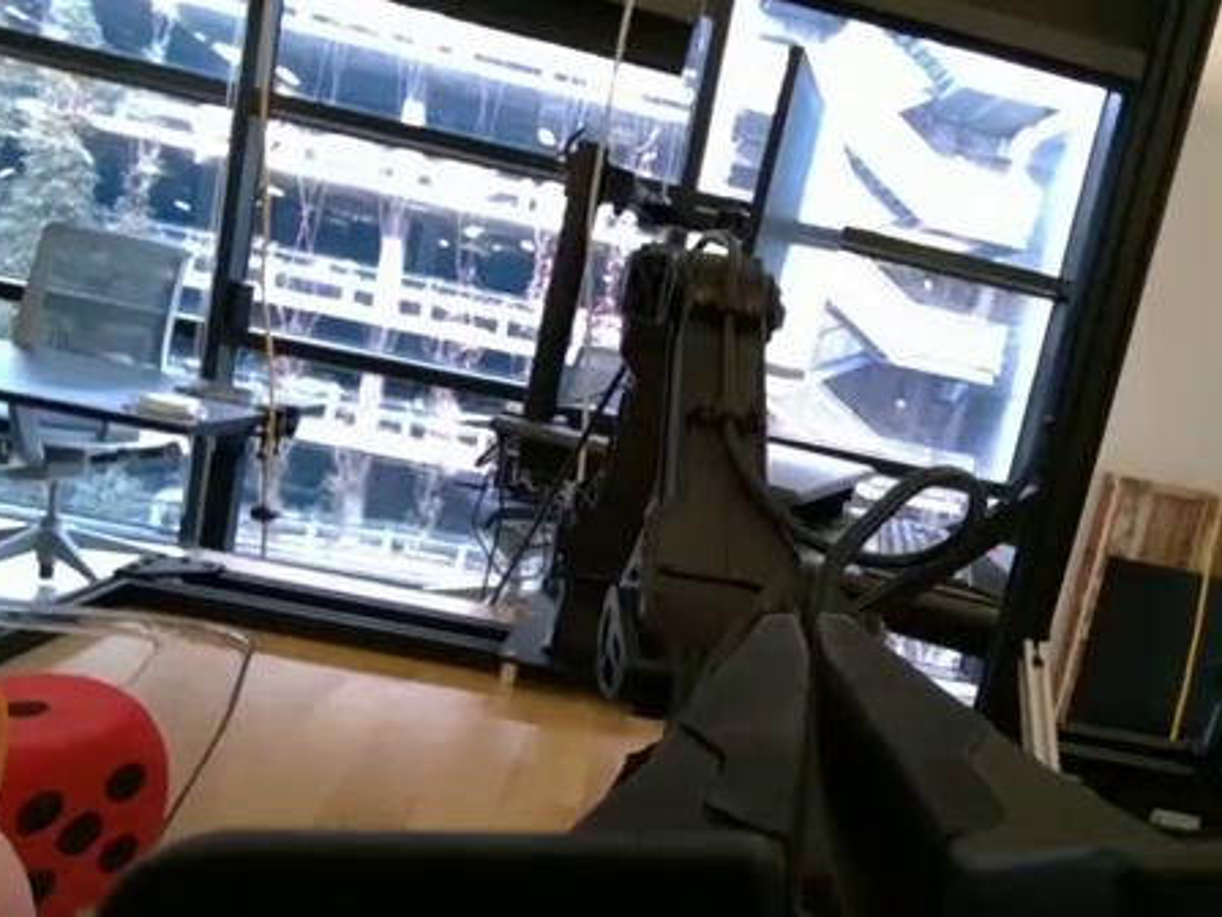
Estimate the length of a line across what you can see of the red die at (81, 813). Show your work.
Real span ≈ 9.4 cm
Edge pixels: (77, 914), (87, 677)
Apparent span = √((87 − 77)² + (914 − 677)²) = 237 px
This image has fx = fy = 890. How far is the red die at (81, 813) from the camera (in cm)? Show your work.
Depth = focal length × real span ÷ apparent span = 890 × 9.4 ÷ 237 = 35.3 cm
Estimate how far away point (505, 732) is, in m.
0.645
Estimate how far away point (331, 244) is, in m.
2.401
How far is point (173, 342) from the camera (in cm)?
238.3
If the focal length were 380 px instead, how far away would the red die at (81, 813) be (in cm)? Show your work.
Depth = focal length × real span ÷ apparent span = 380 × 9.4 ÷ 237 = 15.1 cm
